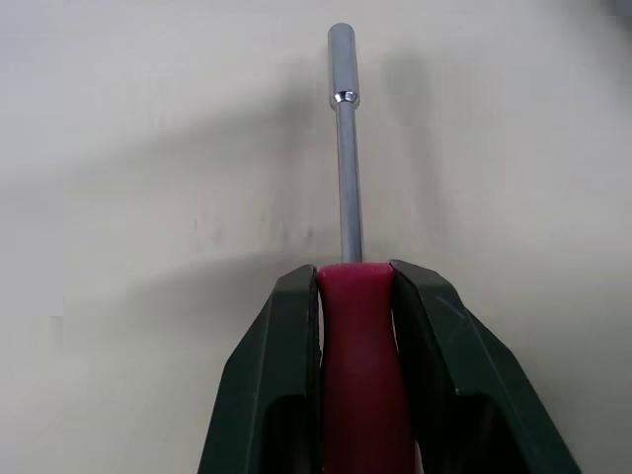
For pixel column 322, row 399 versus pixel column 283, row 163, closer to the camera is pixel column 322, row 399.
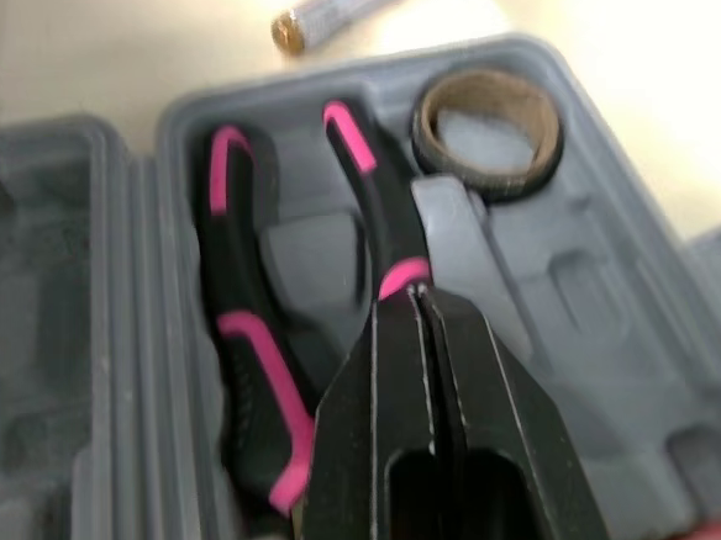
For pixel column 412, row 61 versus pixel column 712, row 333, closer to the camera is pixel column 712, row 333.
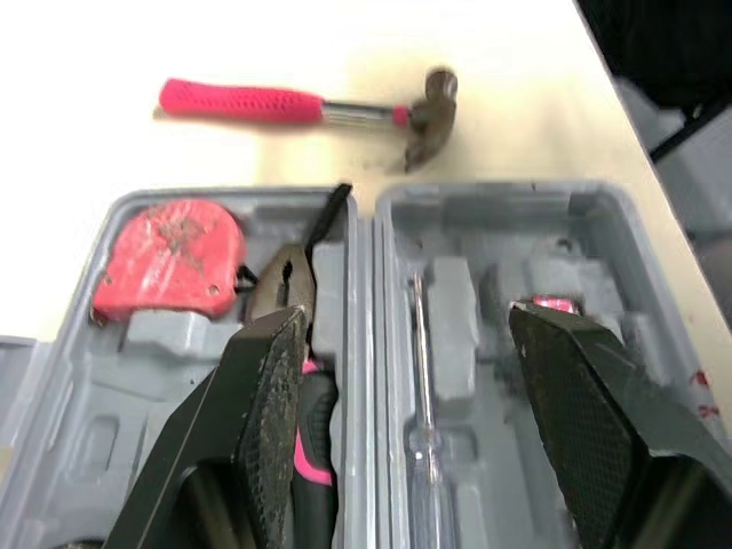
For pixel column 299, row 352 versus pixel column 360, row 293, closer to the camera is pixel column 299, row 352.
